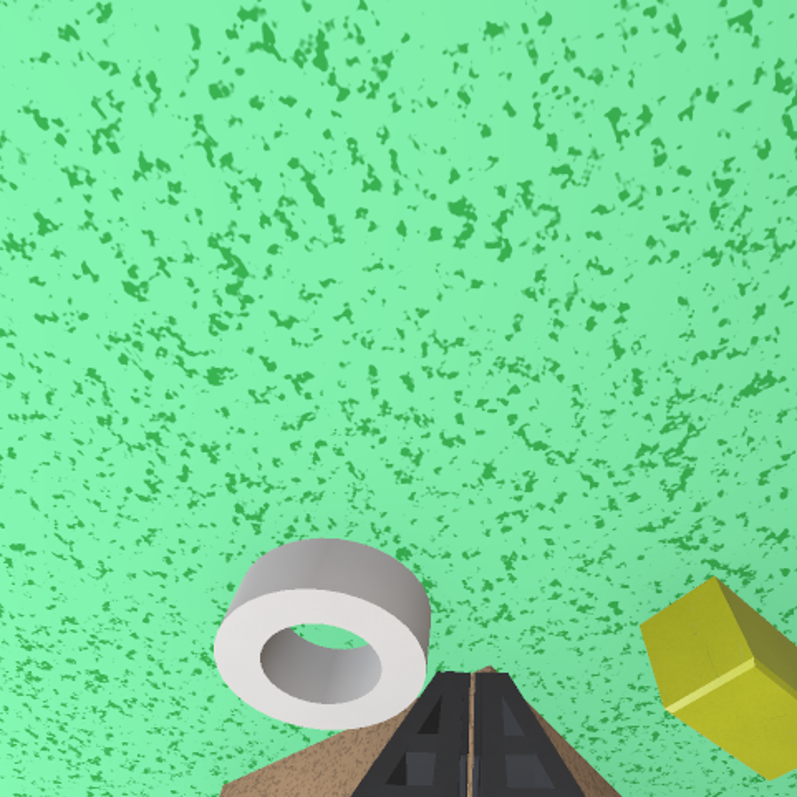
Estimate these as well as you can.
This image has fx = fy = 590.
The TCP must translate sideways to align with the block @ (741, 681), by 6 cm to the right.
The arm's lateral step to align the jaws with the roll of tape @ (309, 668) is 5 cm to the left.
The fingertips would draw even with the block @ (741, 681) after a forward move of 4 cm.
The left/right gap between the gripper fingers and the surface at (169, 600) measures 9 cm to the left.
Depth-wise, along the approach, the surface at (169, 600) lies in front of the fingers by 7 cm.
